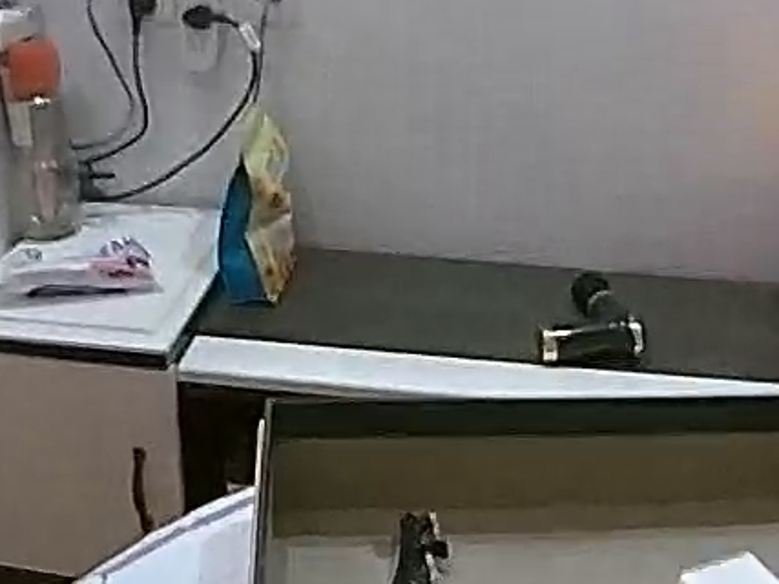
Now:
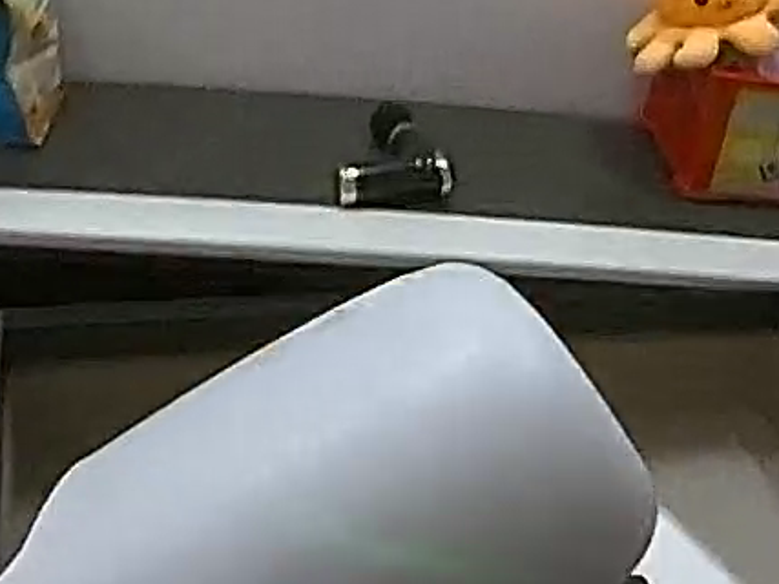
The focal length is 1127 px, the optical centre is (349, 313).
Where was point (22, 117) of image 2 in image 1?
[260, 277]
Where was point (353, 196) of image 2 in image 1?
[554, 354]
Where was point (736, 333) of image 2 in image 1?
out of view
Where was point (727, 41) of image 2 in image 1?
out of view
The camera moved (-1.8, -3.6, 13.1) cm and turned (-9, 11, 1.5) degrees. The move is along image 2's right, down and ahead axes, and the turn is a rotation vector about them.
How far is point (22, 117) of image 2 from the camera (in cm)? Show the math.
In image 1: (260, 277)
Lens distortion: too large to triangulate
Depth by eye: about 117.8 cm
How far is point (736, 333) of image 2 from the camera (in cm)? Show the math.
In image 1: out of view, so can't triangulate
Depth by eye: about 38.7 cm
